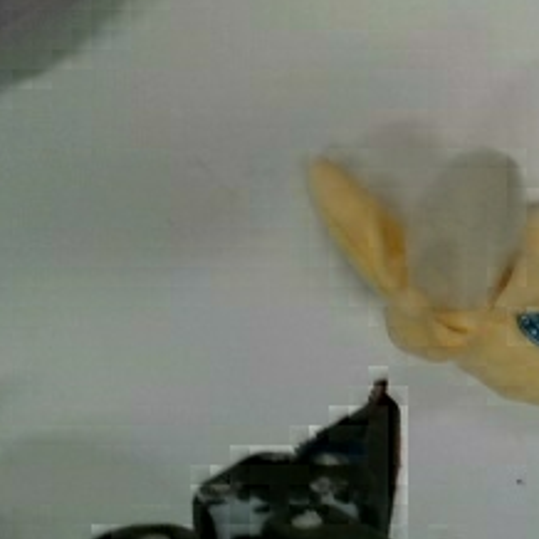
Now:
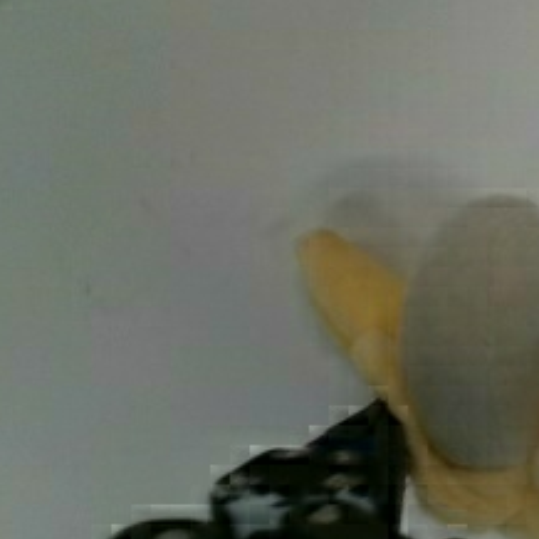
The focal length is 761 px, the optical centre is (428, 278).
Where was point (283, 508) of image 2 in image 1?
on the gripper
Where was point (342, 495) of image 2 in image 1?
on the gripper
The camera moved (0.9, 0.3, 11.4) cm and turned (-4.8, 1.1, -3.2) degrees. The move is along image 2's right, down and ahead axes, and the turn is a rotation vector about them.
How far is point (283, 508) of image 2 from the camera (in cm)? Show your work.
In image 1: it moves with the camera, so can't triangulate
Estimated depth ~ 10.8 cm
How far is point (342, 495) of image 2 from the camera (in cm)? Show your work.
In image 1: it moves with the camera, so can't triangulate
Estimated depth ~ 11.0 cm
